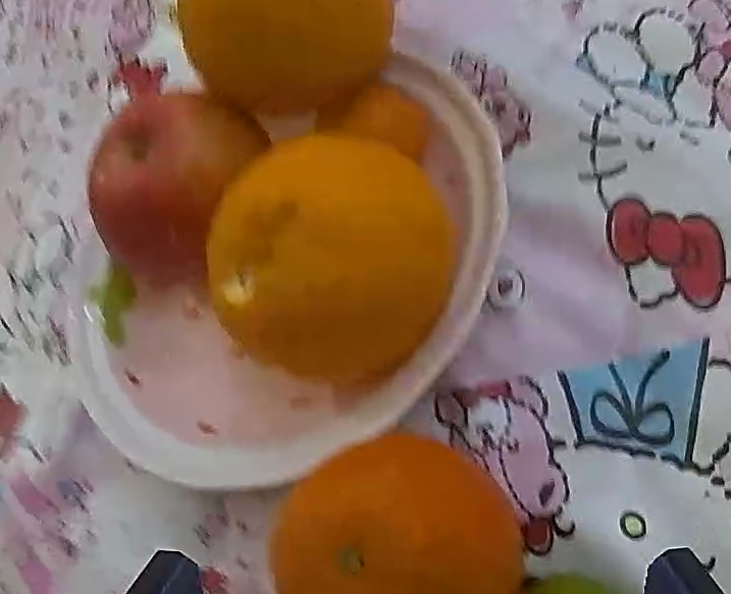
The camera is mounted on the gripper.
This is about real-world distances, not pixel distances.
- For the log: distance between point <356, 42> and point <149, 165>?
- 0.088 m
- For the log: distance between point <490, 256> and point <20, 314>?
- 0.266 m
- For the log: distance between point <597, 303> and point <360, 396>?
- 0.088 m
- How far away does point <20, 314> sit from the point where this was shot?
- 0.321 m
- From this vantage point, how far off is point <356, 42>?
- 0.218 m
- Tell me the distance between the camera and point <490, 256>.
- 0.201 m
